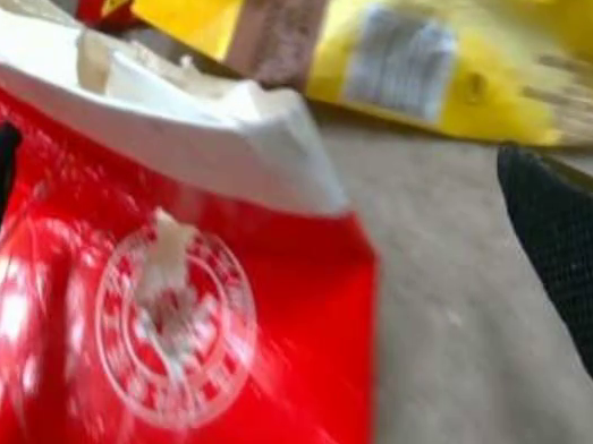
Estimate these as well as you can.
<question>How far back is the point at (408, 244) relative to the packet at (149, 324), as seen by the camera? Roughly is fine.</question>
<answer>~38 millimetres</answer>
<question>How long would a straight line from the point at (115, 233) to the packet at (149, 324) be? Roughly is fine.</question>
<answer>~22 millimetres</answer>
<question>Work out how far the point at (52, 88) is from the point at (196, 15). Roughly is fine.</question>
<answer>~66 millimetres</answer>
<question>how far the point at (476, 351) from the point at (408, 244)
Roughly is fine.</question>
<answer>~30 millimetres</answer>
